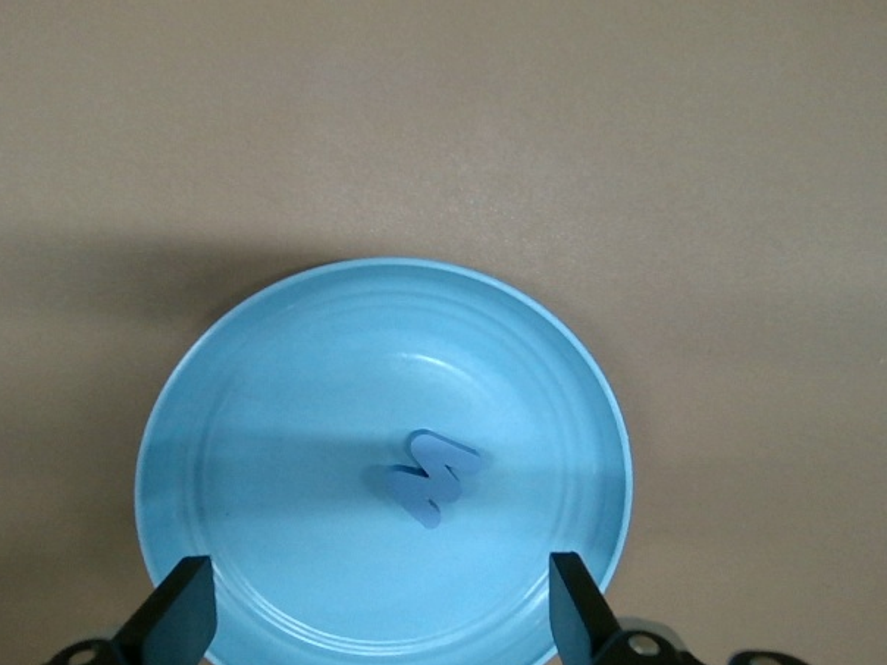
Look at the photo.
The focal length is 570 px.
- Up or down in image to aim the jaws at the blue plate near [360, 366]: up
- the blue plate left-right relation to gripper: left
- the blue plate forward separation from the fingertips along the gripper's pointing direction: 7.7 cm
